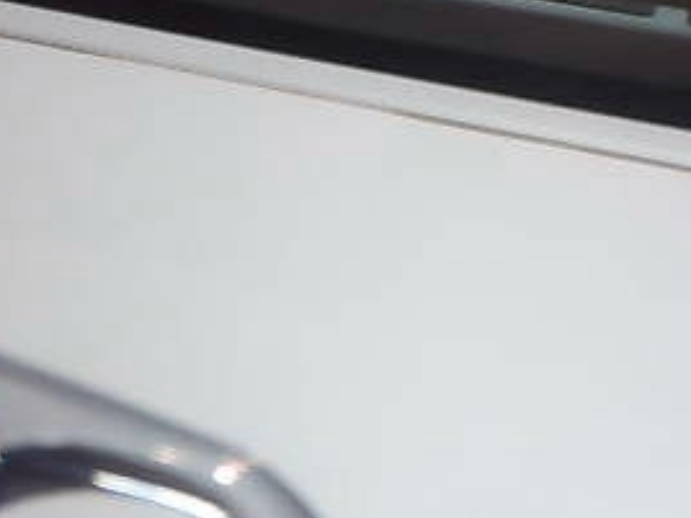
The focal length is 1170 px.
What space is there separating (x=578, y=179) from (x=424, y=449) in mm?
89

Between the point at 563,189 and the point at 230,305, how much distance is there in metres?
0.087

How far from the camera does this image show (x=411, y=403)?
25.3 centimetres

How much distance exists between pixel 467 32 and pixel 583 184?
70 millimetres

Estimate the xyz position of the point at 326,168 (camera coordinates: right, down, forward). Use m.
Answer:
(-0.005, -0.023, 0.305)

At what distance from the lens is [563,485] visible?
0.770 ft

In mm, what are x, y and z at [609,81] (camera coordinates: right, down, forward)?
(73, -49, 317)

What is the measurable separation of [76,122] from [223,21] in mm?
55

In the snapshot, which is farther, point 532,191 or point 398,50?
point 398,50

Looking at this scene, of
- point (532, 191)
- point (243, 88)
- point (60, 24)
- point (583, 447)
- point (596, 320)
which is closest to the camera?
point (583, 447)

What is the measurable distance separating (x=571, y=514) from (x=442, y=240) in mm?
80

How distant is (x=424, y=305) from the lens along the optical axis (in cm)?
27.1

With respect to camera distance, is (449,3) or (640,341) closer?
(640,341)

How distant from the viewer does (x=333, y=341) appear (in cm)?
26.6

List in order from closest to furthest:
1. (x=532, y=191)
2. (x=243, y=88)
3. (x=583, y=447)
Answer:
(x=583, y=447), (x=532, y=191), (x=243, y=88)

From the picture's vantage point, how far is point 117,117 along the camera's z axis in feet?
1.070

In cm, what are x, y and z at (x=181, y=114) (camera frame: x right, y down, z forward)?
(-4.4, -3.9, 32.5)

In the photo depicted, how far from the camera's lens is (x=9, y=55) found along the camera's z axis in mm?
349

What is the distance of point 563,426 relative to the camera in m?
0.244

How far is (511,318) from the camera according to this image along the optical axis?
26.5 centimetres

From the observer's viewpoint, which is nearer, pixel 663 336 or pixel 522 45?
pixel 663 336

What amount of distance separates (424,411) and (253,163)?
9.1 cm

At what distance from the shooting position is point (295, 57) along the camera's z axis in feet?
1.101
